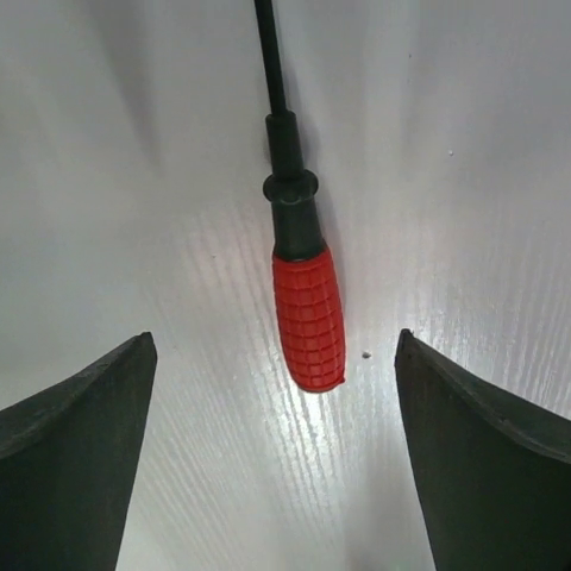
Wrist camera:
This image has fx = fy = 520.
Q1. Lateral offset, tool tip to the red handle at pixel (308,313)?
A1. Looks like 11 mm right.

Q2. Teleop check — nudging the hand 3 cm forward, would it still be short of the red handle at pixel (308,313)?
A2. Nope.

